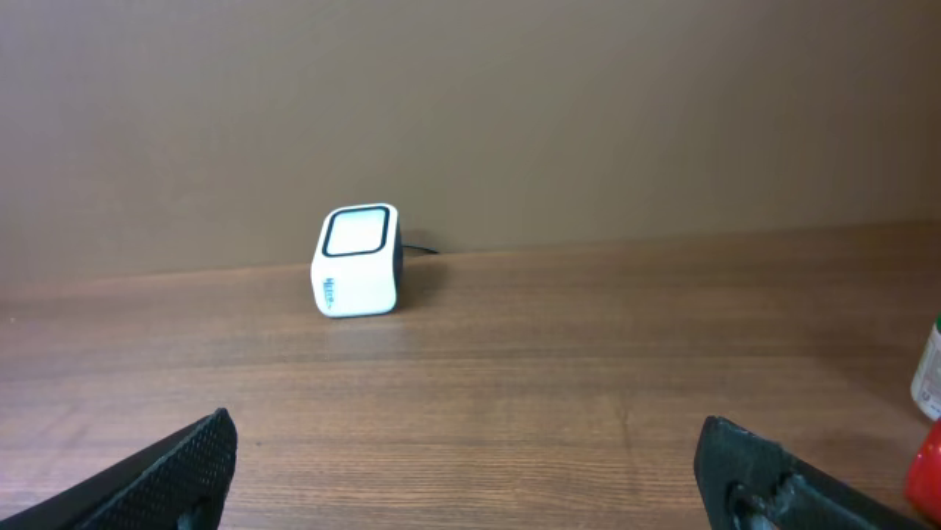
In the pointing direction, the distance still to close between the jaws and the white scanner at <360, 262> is 38.3 cm.
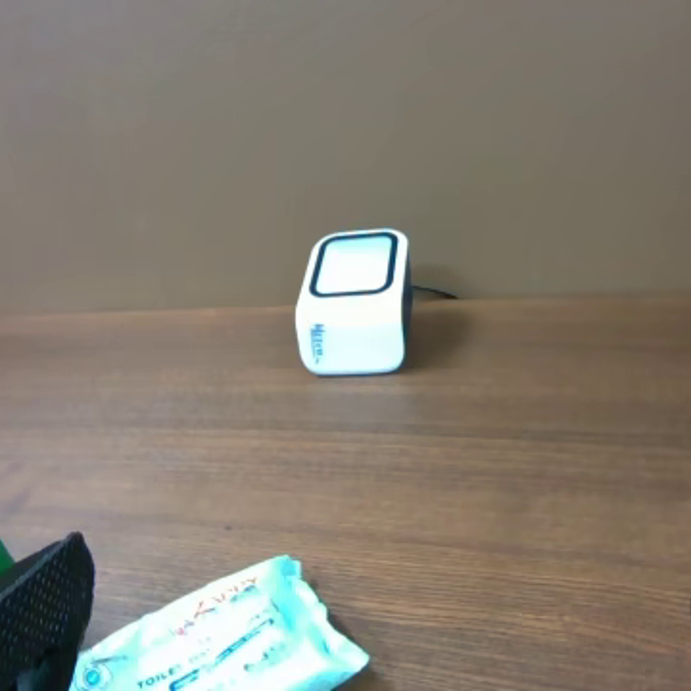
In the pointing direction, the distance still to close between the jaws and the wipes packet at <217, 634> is 12.2 cm.
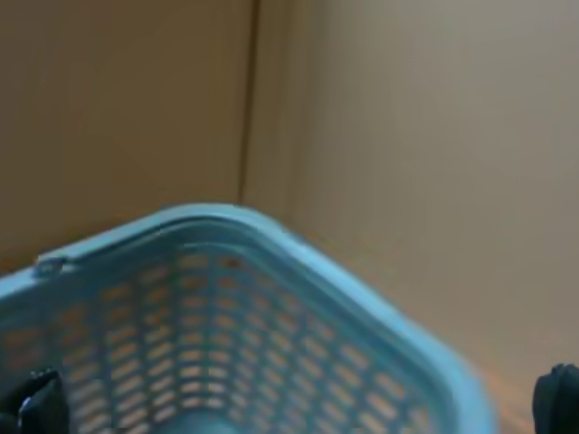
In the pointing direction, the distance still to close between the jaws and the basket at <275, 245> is 28.8 cm.
